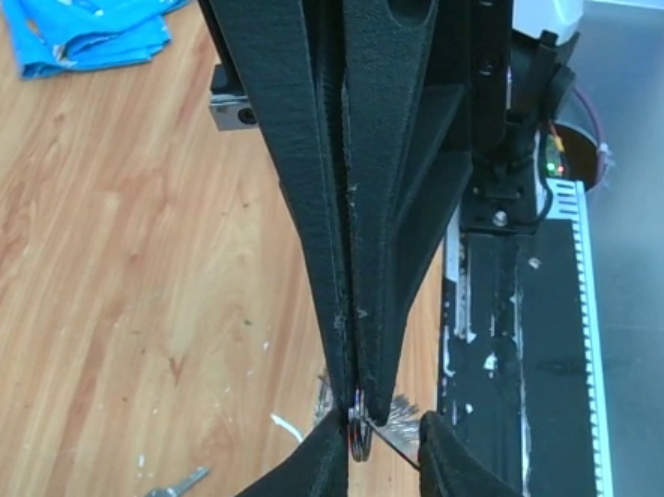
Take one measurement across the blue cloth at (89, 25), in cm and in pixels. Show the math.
Physical size ≈ 15.0 cm
Edge pixels: (9, 25), (164, 25)
Size in the image = 164 - 9 = 155 px
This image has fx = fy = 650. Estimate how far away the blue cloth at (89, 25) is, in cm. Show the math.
Depth = focal length × physical size / size in the image = 650 × 15.0 / 155 = 62.9 cm
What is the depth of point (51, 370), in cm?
49.0
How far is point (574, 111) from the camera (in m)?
0.66
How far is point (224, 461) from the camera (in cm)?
46.8
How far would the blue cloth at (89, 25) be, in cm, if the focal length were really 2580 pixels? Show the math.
Depth = focal length × physical size / size in the image = 2580 × 15.0 / 155 = 249.7 cm
